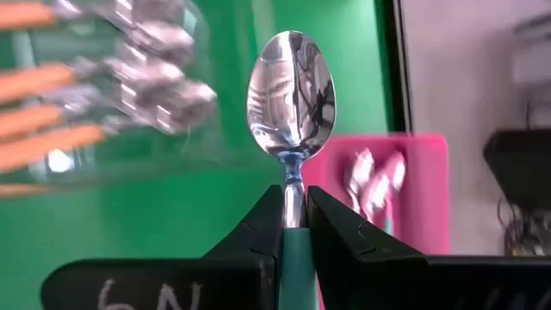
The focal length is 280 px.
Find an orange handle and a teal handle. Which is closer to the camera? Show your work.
Orange handle: at (23, 83), depth ~ 20.1 cm
Teal handle: at (297, 284), depth ~ 8.6 cm
Comparison: 8.6 < 20.1
Closer to the camera: teal handle
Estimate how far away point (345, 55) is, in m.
0.35
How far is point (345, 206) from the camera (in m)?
0.09
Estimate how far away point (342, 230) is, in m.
0.07
